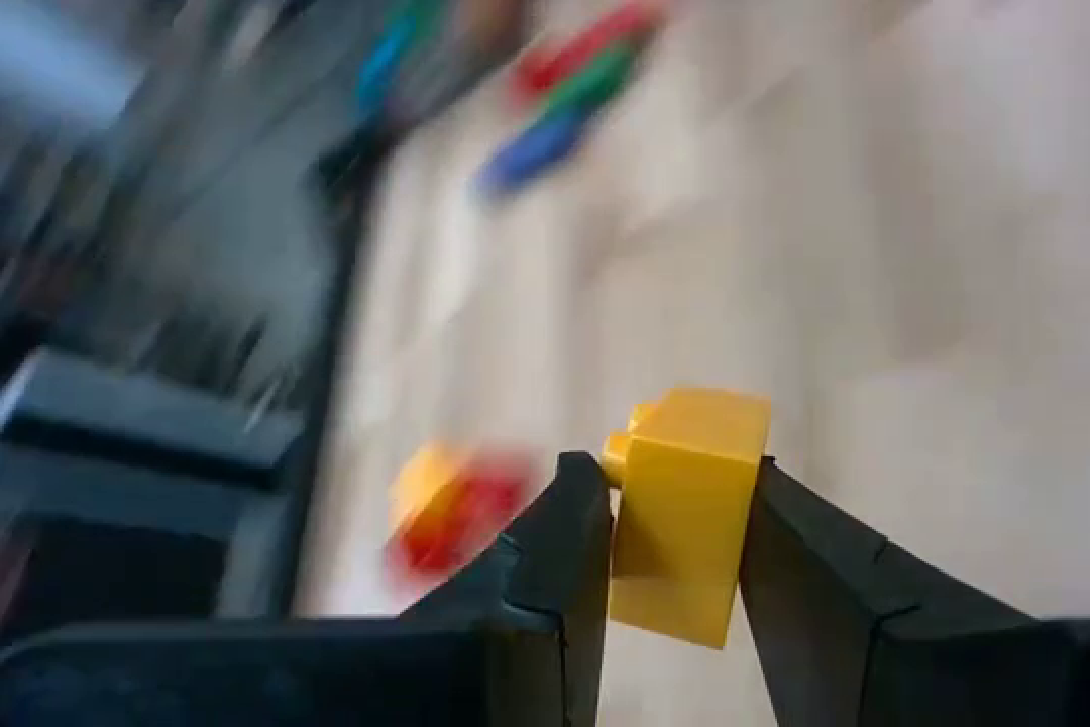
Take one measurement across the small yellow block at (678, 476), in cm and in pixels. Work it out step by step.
Actual size: about 4.0 cm
Edge pixels: (647, 631), (696, 388)
Apparent size = sqrt((696 - 647)^2 + (631 - 388)^2) = 248 px
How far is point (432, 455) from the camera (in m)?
0.35
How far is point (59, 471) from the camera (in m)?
0.95
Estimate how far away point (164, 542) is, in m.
2.18
